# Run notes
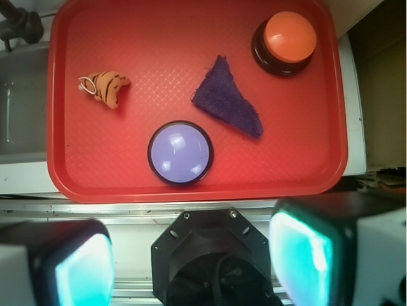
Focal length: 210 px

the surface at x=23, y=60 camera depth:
30.7 cm
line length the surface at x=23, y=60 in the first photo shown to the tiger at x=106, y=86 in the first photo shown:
17.9 cm
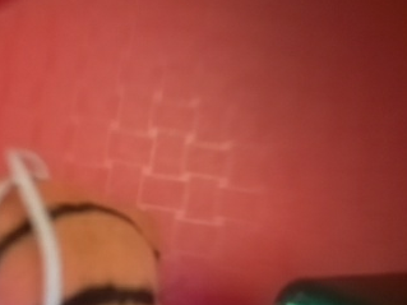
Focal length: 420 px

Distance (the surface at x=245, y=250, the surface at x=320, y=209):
2.2 cm
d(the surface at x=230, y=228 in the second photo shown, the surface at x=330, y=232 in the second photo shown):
2.5 cm
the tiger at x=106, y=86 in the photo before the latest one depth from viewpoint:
26.3 cm
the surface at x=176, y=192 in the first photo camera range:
28.3 cm
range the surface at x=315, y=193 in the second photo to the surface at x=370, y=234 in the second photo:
1.8 cm
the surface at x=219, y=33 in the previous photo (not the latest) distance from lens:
30.0 cm
